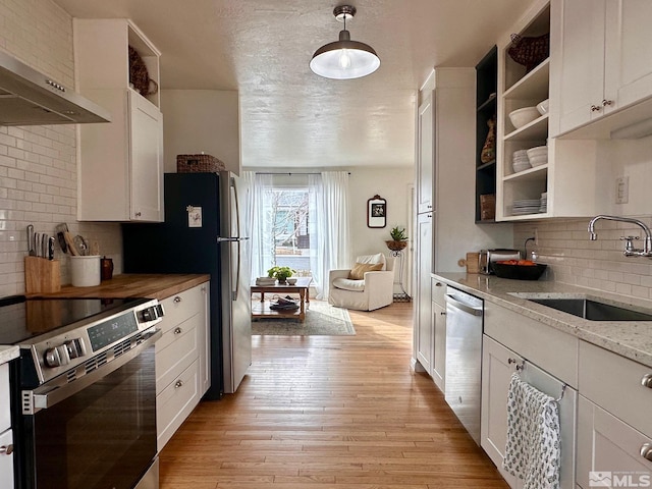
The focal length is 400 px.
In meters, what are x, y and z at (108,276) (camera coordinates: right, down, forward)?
(-1.35, 0.20, 2.47)

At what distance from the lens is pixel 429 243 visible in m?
3.10

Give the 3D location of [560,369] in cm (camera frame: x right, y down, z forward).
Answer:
(80, 42, 135)

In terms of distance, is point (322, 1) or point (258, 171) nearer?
point (322, 1)

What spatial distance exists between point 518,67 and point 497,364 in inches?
72.8

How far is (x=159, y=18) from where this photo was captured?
7.48 feet

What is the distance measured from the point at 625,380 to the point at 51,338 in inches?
61.7

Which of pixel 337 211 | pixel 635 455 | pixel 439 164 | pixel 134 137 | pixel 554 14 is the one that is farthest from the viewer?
pixel 337 211

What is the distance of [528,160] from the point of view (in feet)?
7.69

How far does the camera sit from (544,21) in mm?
2246

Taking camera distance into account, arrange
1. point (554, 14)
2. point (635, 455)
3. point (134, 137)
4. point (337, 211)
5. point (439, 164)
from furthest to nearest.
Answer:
point (337, 211) → point (439, 164) → point (134, 137) → point (554, 14) → point (635, 455)

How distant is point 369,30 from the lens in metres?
2.39

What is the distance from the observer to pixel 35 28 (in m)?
2.01

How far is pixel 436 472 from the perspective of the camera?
1.99 metres

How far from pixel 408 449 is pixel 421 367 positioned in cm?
128

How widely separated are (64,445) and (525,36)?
295 cm

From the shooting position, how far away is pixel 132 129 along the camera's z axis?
2.35m

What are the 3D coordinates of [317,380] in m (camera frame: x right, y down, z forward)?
(-0.07, 1.10, 3.22)

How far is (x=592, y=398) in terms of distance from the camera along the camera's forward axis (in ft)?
3.90

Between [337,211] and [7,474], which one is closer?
[7,474]

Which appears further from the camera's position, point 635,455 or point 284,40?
point 284,40

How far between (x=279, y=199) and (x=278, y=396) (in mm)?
4926

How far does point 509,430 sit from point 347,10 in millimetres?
2155
